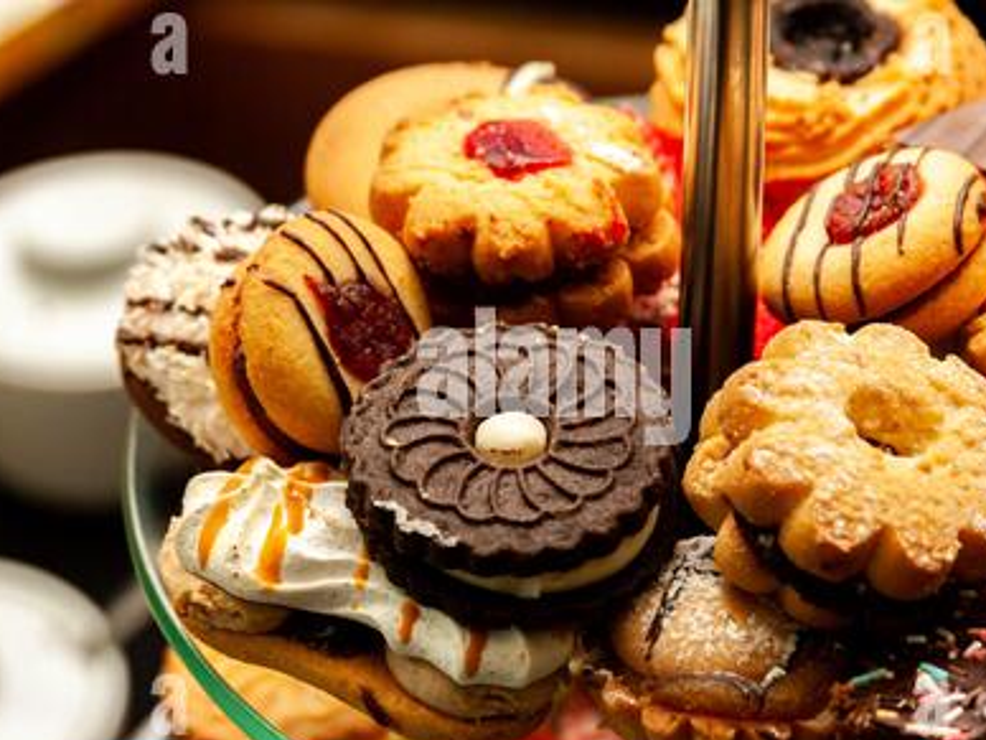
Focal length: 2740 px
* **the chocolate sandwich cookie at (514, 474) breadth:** 0.049 m
